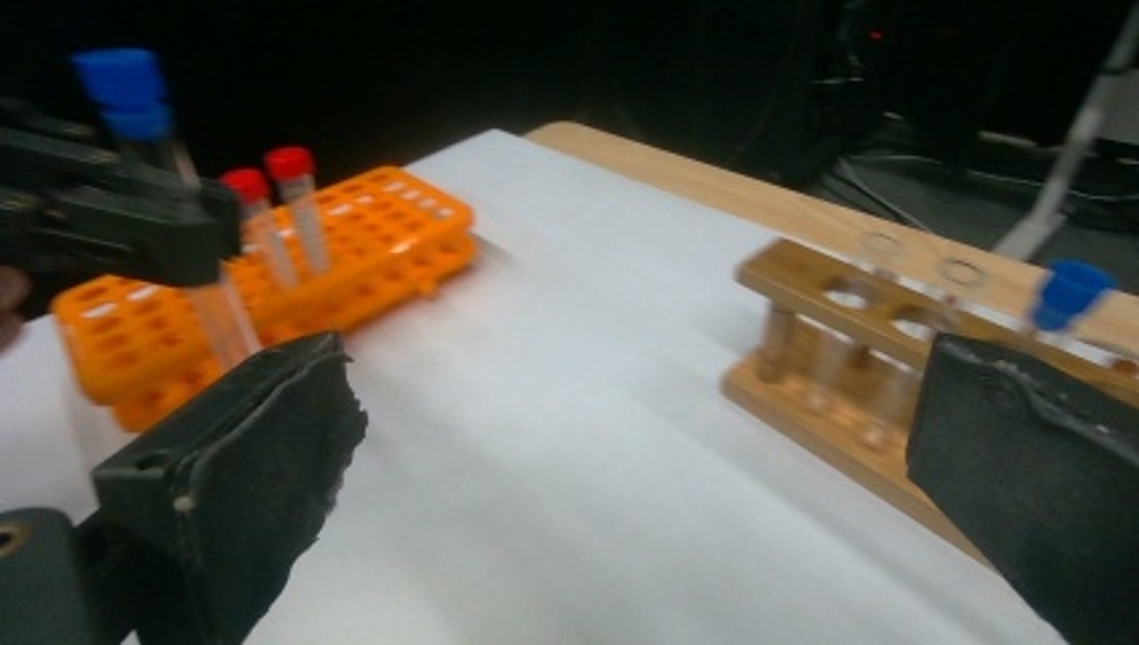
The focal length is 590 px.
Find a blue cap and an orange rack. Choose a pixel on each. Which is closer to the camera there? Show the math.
Blue cap: pixel (1078, 283), depth ≈ 18.0 cm
Orange rack: pixel (396, 224), depth ≈ 40.0 cm
Depths: 18.0 < 40.0
Answer: blue cap
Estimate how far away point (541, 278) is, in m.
0.419
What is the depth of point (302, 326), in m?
0.362
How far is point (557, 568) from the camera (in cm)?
25.0
